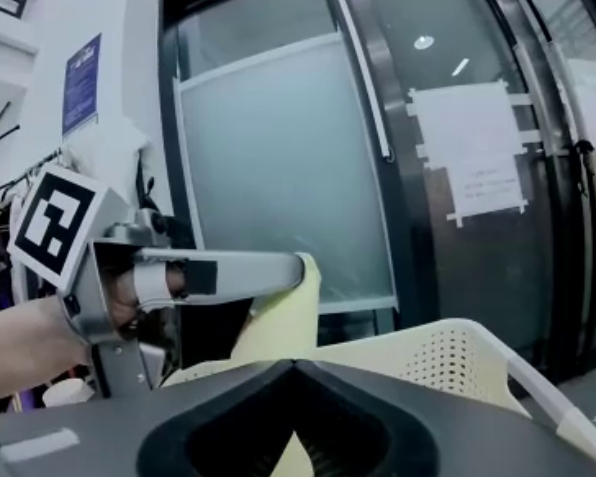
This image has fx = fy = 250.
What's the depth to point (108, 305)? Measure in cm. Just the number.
11.3
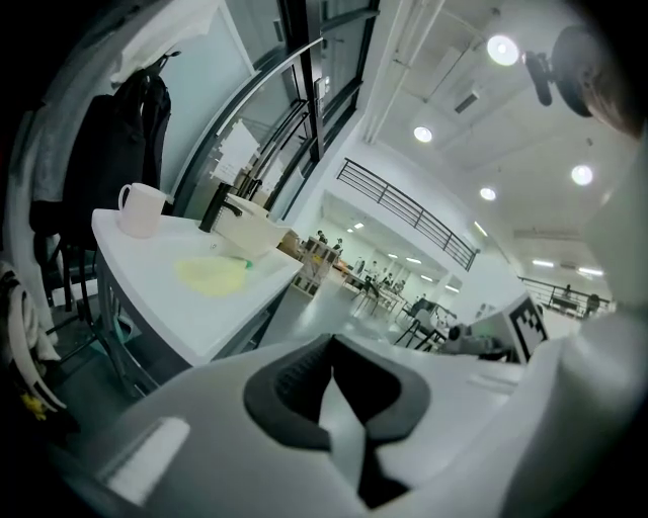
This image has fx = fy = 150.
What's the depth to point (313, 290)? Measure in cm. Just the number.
262.2
